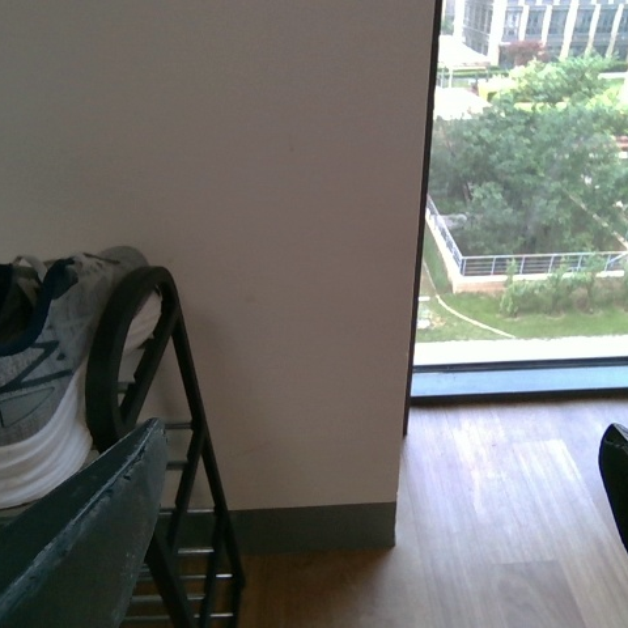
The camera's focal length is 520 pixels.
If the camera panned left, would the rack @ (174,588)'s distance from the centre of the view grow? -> No
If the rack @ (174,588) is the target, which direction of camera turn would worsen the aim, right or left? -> Right
